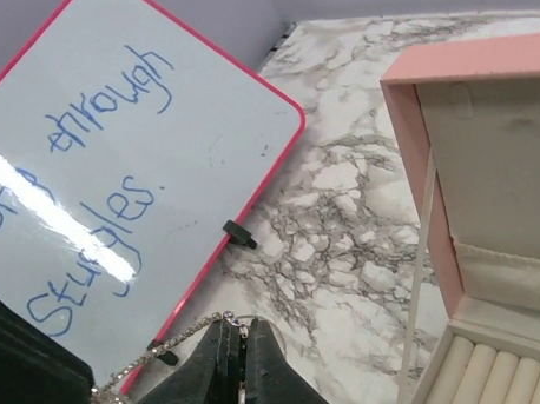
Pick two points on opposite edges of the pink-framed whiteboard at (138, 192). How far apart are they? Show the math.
Real size ≈ 29.7 cm
Edge pixels: (0, 75), (215, 258)
Size in pixels = √((215 - 0)² + (258 - 75)²) = 282 px
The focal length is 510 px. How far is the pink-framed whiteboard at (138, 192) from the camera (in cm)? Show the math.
Distance from the camera = focal length · real size / size in pixels = 510 · 29.7 / 282 = 53.7 cm
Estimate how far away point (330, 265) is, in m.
0.50
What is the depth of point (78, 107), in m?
0.55
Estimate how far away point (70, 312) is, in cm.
51.9
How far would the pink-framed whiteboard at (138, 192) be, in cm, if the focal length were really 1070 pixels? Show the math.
Distance from the camera = focal length · real size / size in pixels = 1070 · 29.7 / 282 = 112.7 cm
